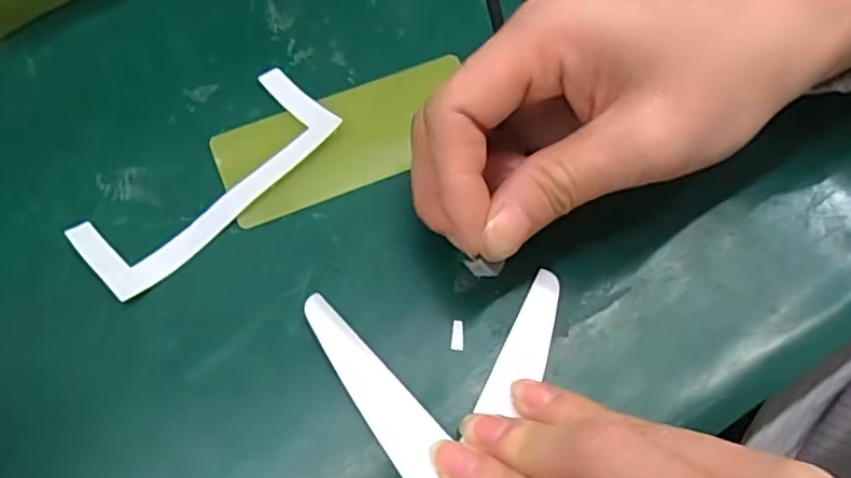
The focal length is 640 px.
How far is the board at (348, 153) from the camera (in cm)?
23.0
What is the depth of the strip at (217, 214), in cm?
22.4
